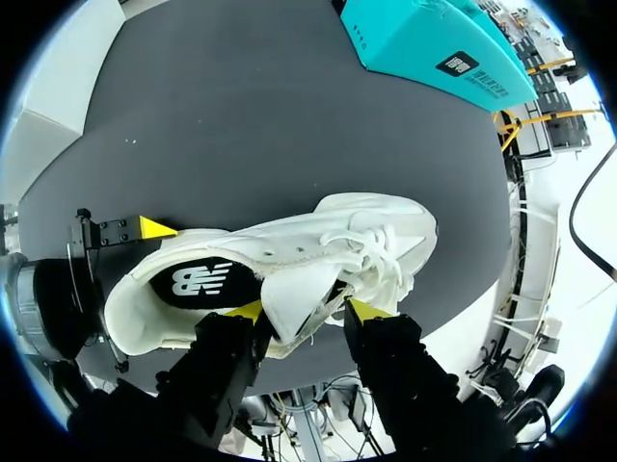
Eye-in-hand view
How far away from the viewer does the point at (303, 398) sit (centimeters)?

74.9

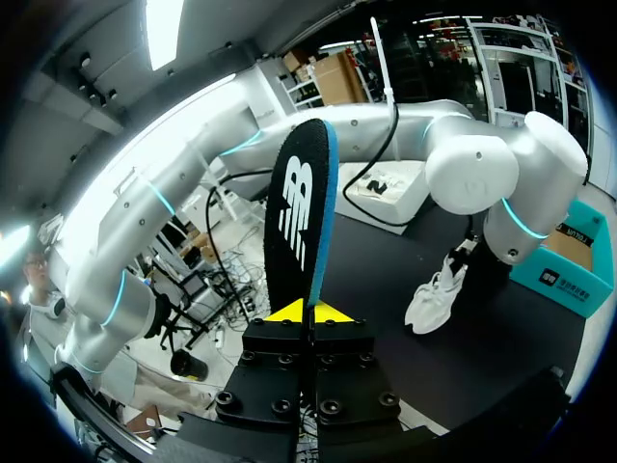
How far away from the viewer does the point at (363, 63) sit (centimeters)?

242.4

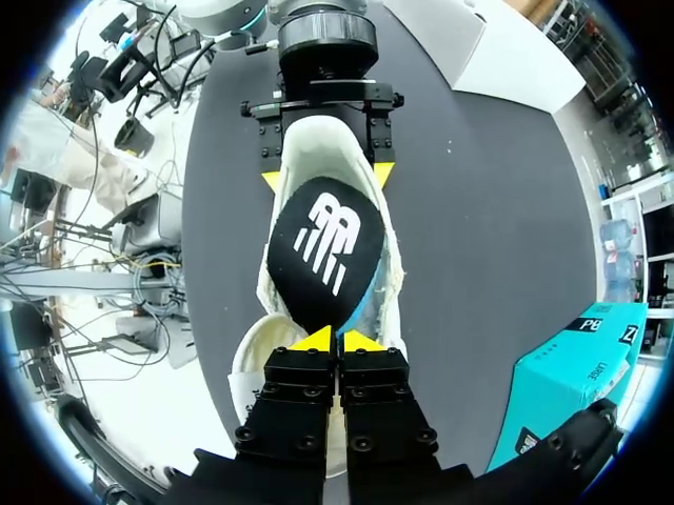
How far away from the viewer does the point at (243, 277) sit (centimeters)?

22.6

